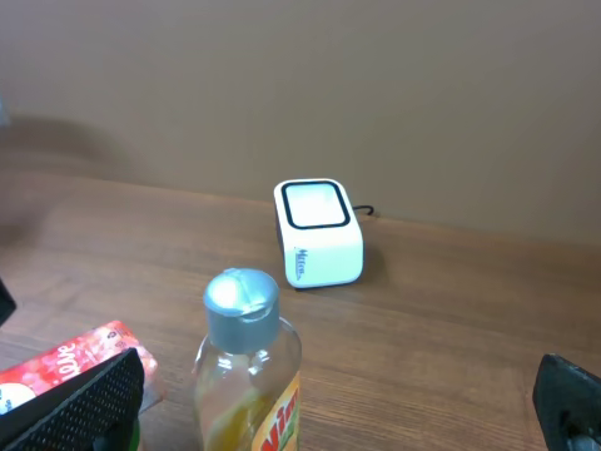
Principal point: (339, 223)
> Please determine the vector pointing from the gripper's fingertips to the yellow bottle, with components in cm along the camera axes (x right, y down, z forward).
(-3.7, 1.9, 7.6)
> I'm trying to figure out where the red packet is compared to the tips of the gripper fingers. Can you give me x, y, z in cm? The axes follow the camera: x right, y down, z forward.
(-14.7, 3.8, 9.1)
